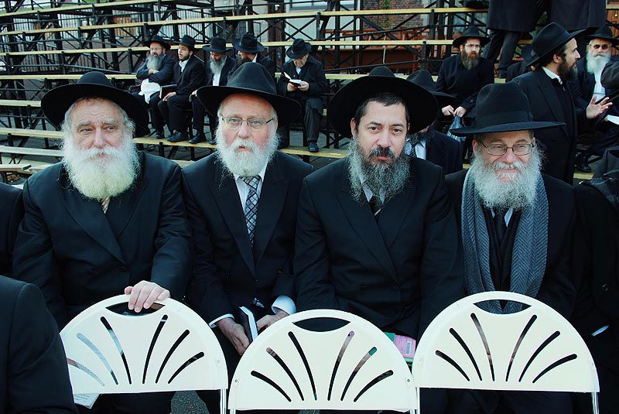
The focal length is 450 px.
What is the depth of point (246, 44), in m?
4.915
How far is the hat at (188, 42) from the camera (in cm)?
517.5
